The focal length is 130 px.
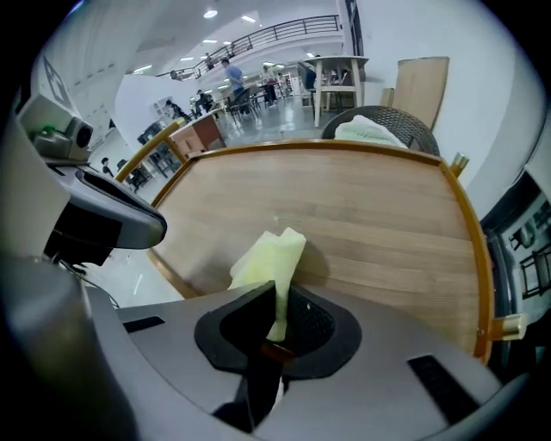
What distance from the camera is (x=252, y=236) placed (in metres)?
0.150

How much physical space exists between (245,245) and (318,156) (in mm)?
180

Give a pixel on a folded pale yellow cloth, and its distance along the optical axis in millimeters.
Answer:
(269, 258), 119 millimeters

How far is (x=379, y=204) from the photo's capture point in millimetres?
130

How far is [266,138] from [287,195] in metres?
1.704

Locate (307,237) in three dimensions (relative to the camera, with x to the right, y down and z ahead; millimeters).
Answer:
(27, 19, 133)

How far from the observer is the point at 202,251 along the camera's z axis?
0.509 feet

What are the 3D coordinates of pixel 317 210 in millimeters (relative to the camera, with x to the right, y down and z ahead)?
(41, -10, 148)

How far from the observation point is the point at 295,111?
6.678 ft

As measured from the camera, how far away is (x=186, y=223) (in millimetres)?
196

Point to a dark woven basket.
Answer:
[410, 126]

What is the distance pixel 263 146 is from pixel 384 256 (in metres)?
0.277

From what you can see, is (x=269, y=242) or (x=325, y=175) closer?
(x=269, y=242)

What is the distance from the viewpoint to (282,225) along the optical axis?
0.487ft

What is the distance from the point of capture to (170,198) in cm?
26.8

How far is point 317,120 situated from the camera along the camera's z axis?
4.027ft

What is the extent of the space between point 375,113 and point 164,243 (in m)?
0.921

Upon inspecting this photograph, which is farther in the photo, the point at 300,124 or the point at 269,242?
the point at 300,124

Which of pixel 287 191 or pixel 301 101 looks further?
pixel 301 101
